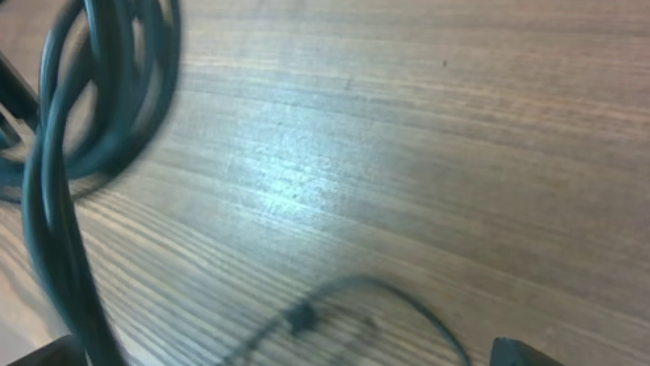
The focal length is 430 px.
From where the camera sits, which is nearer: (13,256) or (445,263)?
(445,263)

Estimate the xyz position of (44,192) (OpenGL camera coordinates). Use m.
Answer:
(-0.067, -0.002, -0.096)

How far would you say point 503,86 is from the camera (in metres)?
0.247

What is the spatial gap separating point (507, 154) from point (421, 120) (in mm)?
52

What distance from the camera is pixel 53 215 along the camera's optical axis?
97mm

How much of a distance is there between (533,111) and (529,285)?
9.1cm

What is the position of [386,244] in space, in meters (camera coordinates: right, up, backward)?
(0.034, -0.035, -0.247)

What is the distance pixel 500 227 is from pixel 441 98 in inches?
3.27

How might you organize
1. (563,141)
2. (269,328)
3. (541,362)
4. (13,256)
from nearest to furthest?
(541,362), (563,141), (269,328), (13,256)

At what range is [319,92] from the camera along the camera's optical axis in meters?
0.296

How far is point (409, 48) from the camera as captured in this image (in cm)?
27.8

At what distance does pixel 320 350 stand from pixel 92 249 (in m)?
0.223

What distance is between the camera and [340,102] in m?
0.287

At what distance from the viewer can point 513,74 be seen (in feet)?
0.808

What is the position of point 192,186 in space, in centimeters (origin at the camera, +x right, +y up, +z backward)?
(-10.1, -0.3, -31.8)

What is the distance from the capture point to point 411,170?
253 mm

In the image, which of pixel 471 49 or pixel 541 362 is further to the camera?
pixel 471 49

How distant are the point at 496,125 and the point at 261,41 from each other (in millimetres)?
187

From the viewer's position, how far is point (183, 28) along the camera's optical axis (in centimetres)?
37.7

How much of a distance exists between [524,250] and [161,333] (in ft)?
0.786

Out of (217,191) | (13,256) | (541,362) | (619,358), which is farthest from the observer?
(13,256)

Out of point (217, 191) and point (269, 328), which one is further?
point (217, 191)

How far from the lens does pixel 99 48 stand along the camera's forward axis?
9.4cm
